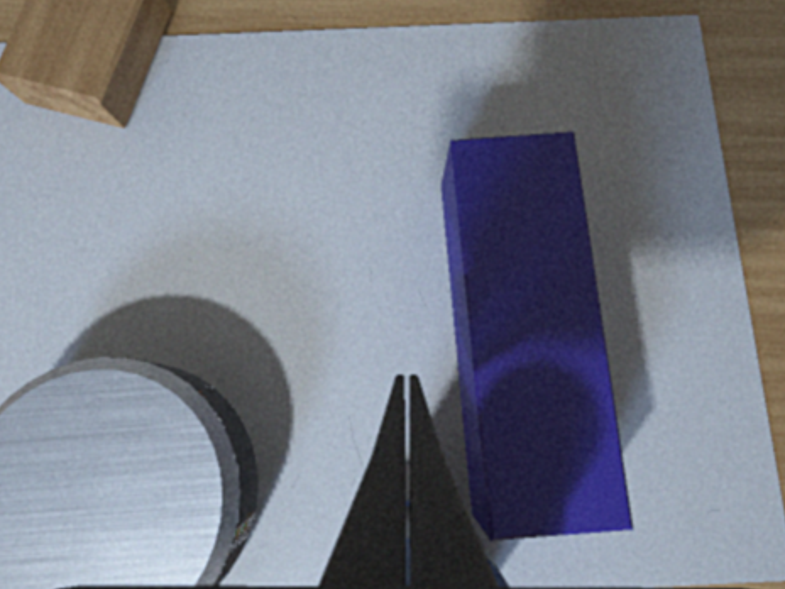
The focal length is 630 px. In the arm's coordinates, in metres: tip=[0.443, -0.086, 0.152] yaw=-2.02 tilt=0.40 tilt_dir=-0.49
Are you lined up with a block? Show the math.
Block: at (530, 341)
Going straight down, the gripper lands at: (404, 400)
Offset right in the picture ≈ 0.036 m
Offset up in the picture ≈ 0.016 m
Picture right, in the arm's axes = (cos(yaw), sin(yaw)) = (cos(-2.02), sin(-2.02)) = (-0.434, -0.901)
Picture up, in the arm's axes = (-sin(yaw), cos(yaw)) = (0.901, -0.434)
Move = offset right * picture right + offset up * picture up = 0.036 * (-0.434, -0.901) + 0.016 * (0.901, -0.434) = (-0.001, -0.039) m
New position = tip + move = (0.443, -0.086) + (-0.001, -0.039) = (0.442, -0.125) m
Length of the move = sqrt((-0.001)^2 + (-0.039)^2) = 0.039 m
Lined up (within 0.02 m)? 0.039 >= 0.02, so no
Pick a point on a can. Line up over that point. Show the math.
Can: at (102, 486)
Going straight down, the gripper lands at: (404, 400)
Offset right in the picture ≈ -0.088 m
Offset up in the picture ≈ -0.024 m
Picture right, in the arm's axes = (cos(yaw), sin(yaw)) = (cos(-2.02), sin(-2.02)) = (-0.434, -0.901)
Picture up, in the arm's axes = (-sin(yaw), cos(yaw)) = (0.901, -0.434)
Move = offset right * picture right + offset up * picture up = -0.088 * (-0.434, -0.901) + (-0.024) * (0.901, -0.434) = (0.017, 0.090) m
New position = tip + move = (0.443, -0.086) + (0.017, 0.090) = (0.460, 0.004) m
Length of the move = sqrt(0.017^2 + 0.090^2) = 0.092 m
Lined up to begin with (within 0.02 m)? 0.092 >= 0.02, so no
